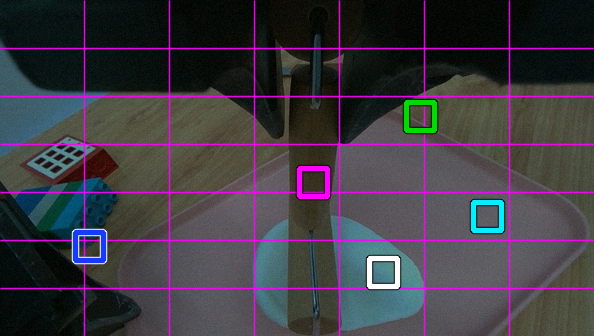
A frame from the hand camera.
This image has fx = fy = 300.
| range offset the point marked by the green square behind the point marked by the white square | 12.2 cm. |
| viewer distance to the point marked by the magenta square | 14.8 cm. |
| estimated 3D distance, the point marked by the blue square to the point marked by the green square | 36.9 cm. |
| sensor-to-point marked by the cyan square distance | 23.0 cm. |
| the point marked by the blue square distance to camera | 29.2 cm. |
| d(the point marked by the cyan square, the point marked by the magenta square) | 16.3 cm. |
